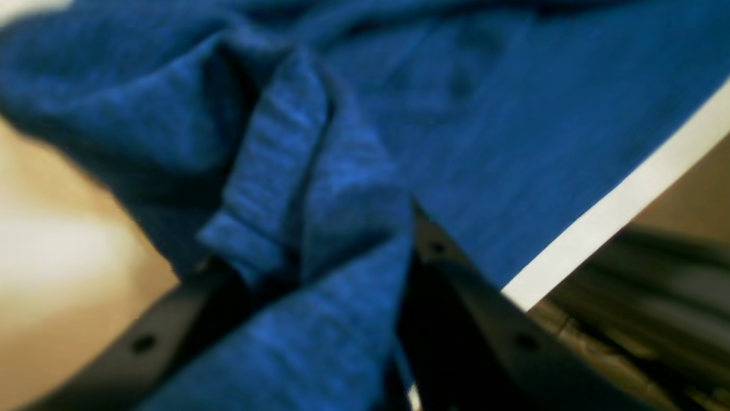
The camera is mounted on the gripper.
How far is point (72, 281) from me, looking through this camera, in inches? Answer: 5.8 in.
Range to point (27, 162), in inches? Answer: 5.5 in.
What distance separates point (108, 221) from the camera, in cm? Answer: 14.7 cm.
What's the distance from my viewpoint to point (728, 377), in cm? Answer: 20.2 cm.
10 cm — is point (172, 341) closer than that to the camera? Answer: Yes.
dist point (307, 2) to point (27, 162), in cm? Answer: 11.3 cm.
